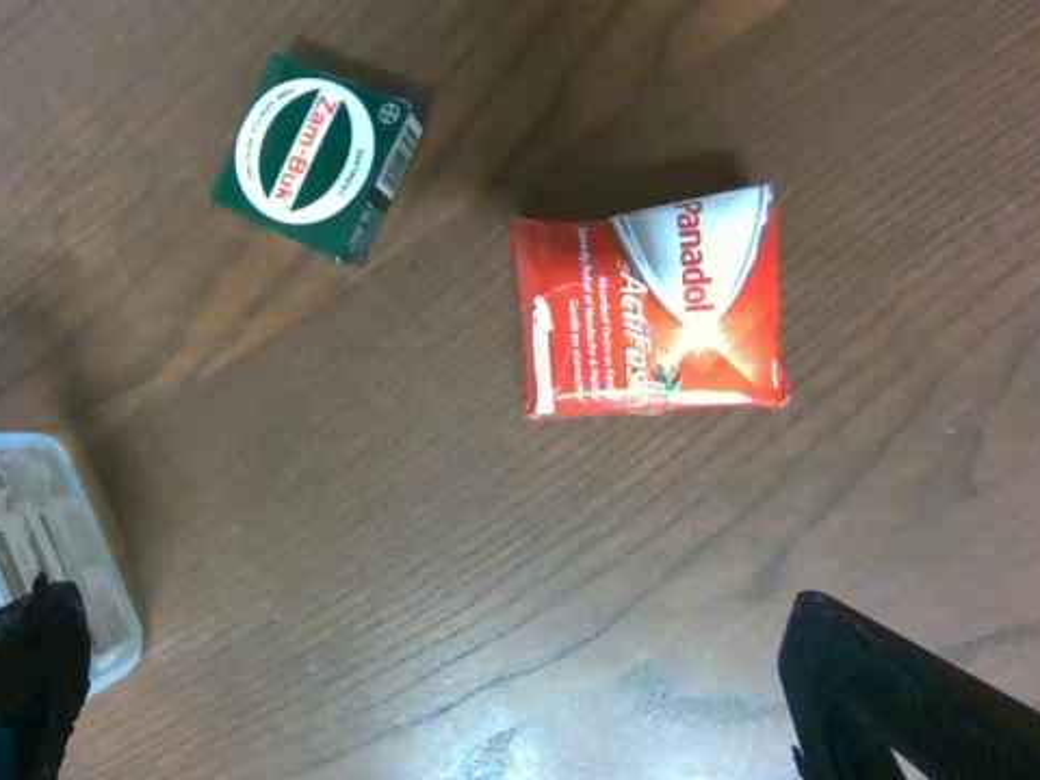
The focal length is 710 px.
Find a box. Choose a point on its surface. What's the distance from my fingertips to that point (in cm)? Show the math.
Where the fingertips would meet: pixel (431, 644), depth ≈ 9.5 cm
Box: pixel (326, 141), depth ≈ 26.1 cm
Forward = object depth − fingertip depth = 26.1 − 9.5 = 16.6 cm
Right of the fingertips ≈ -4.0 cm
Down from the fingertips ≈ -12.6 cm
Straight-line distance = √(forward² + right² + down²) = √(16.6² + (-4.0)² + (-12.6)²) = 21.2 cm
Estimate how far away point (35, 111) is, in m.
0.322
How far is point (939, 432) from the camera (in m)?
0.234
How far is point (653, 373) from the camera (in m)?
0.224
